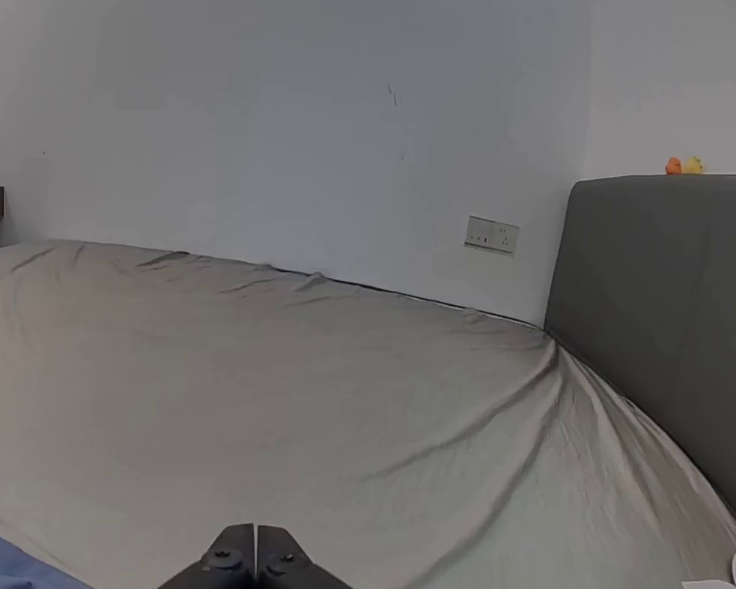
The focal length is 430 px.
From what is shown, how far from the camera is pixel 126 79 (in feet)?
4.29

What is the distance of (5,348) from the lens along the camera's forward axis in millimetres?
503

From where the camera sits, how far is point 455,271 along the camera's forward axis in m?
1.45

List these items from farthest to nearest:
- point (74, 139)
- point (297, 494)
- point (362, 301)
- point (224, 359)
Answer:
point (74, 139) > point (362, 301) > point (224, 359) > point (297, 494)

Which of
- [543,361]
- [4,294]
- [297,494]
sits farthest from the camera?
[543,361]

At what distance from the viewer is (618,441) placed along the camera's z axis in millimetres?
642

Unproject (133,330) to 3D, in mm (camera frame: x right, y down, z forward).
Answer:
(-423, 58, 689)

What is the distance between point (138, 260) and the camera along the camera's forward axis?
49.02 inches

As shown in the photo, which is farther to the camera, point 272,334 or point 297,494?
point 272,334

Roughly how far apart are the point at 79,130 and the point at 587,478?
1874 millimetres

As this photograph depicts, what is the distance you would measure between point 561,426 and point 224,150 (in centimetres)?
129.6

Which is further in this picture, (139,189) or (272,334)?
(139,189)

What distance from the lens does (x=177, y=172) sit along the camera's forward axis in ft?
4.55

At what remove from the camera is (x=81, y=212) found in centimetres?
141.7

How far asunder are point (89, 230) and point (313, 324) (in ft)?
3.74

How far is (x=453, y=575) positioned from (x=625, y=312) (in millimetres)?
846

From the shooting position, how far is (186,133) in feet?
4.46

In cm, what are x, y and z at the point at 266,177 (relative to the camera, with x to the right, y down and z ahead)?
(-33.0, -40.5, 139.5)

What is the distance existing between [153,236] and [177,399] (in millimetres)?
1143

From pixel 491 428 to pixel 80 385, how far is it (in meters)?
0.59

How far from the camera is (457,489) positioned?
444mm

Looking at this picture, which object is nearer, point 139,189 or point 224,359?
point 224,359

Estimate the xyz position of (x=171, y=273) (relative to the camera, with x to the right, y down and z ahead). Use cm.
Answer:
(-56.0, -7.0, 113.9)
